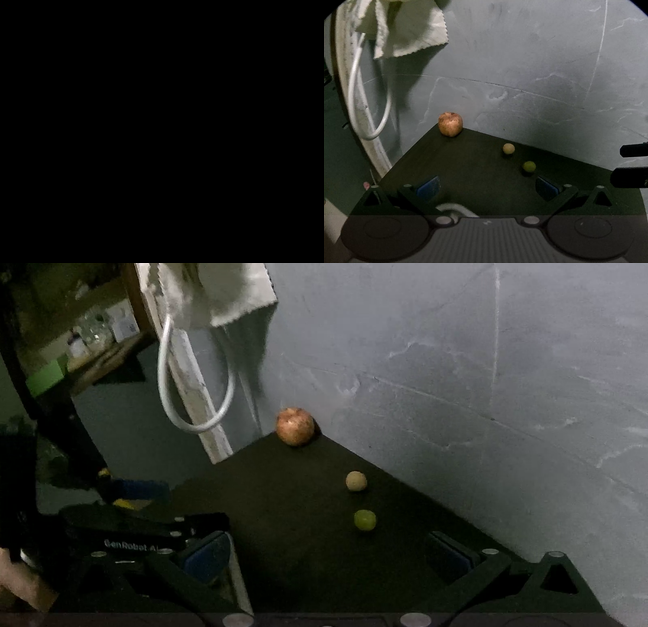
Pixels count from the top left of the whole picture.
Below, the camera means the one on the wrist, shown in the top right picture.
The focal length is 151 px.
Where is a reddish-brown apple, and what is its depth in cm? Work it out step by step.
Location: (450, 127)
Edges: (438, 124), (463, 124)
Size in the image = 463 - 438 = 25 px
True size: about 6.3 cm
Distance = focal length * true size / size in the image = 151 * 6.3 / 25 = 38.1 cm
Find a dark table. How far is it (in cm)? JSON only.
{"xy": [469, 166], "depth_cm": 31.7}
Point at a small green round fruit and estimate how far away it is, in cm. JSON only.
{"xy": [529, 167], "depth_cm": 30.8}
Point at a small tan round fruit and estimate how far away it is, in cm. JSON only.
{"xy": [508, 148], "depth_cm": 34.4}
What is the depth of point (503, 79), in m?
0.311
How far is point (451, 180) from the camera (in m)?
0.284
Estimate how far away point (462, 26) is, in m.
0.257
